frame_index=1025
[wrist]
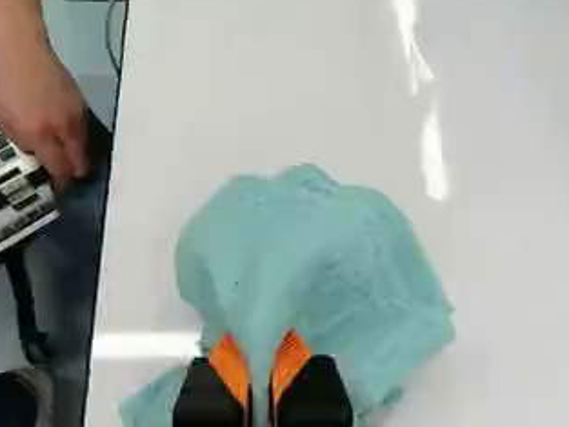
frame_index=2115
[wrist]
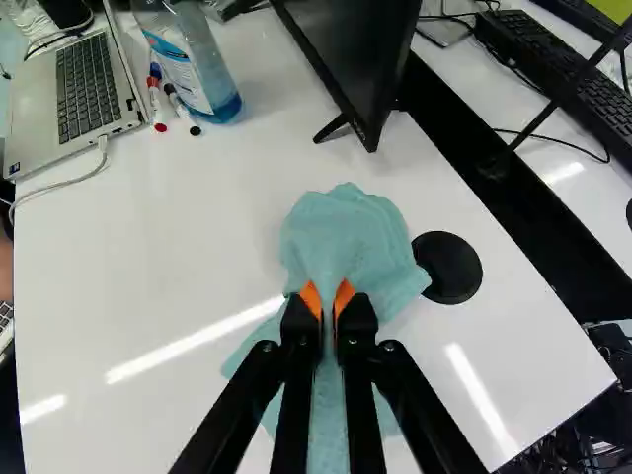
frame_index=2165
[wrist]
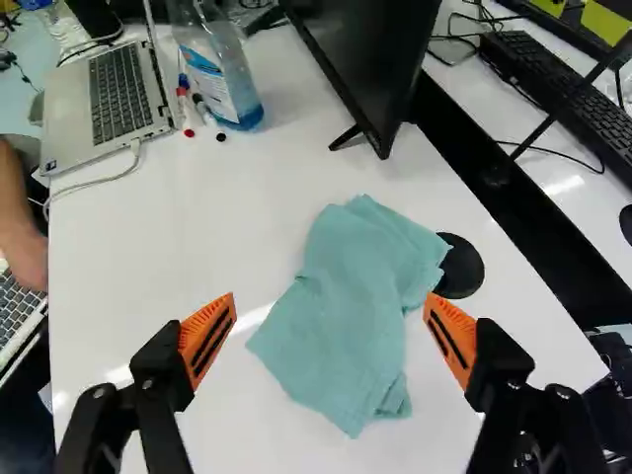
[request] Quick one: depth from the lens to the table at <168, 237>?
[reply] around 33.2 centimetres
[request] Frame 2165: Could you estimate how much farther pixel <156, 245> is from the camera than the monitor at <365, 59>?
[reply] around 5.7 centimetres
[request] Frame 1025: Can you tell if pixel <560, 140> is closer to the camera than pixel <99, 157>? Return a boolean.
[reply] true
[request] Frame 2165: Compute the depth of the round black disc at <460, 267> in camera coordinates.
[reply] around 30.3 centimetres
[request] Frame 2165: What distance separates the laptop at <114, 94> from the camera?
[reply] around 43.1 centimetres
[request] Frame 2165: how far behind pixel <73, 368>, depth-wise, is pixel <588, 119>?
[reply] around 7.8 centimetres
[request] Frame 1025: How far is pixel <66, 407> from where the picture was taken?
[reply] around 88.7 centimetres
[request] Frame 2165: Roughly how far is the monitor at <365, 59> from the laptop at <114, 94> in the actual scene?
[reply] around 47.9 centimetres
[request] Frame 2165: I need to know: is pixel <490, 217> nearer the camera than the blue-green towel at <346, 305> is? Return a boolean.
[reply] false
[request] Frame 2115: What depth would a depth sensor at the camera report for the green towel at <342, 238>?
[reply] around 17.2 centimetres
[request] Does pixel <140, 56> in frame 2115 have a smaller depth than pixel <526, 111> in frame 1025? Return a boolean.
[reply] false
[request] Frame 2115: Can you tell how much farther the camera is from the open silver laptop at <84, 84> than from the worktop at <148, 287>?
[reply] around 11.2 centimetres
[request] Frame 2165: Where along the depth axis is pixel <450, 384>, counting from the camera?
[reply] around 25.8 centimetres
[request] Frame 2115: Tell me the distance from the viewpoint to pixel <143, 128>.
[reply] around 37.1 centimetres
